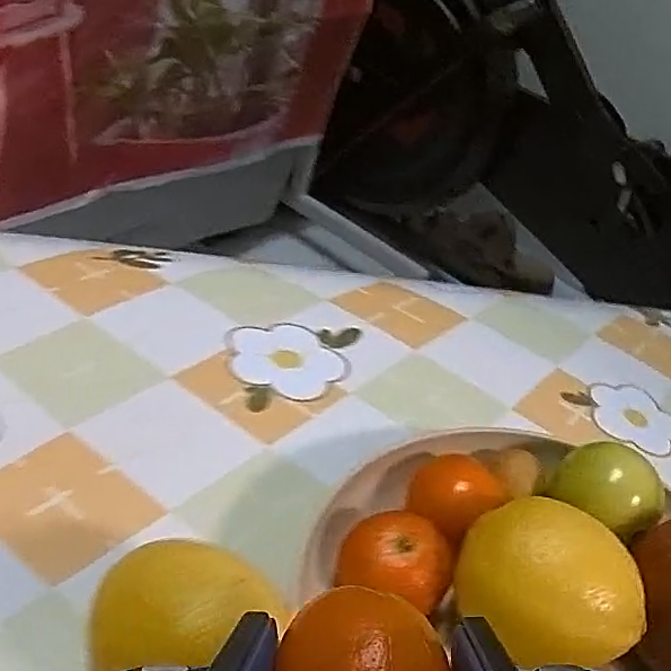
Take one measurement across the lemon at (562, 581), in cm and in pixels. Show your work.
True span ≈ 6.0 cm
Endpoints: (452, 585), (640, 579)
Apparent span = √((640 − 452)² + (585 − 579)²) = 188 px
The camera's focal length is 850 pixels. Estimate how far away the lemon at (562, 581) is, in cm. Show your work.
Distance from the camera = focal length × true span / apparent span = 850 × 6.0 / 188 = 27.1 cm
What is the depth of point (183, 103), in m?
1.020
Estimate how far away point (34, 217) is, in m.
0.938
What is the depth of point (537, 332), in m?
0.462
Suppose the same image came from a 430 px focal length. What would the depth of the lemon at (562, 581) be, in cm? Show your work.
Distance from the camera = focal length × true span / apparent span = 430 × 6.0 / 188 = 13.7 cm
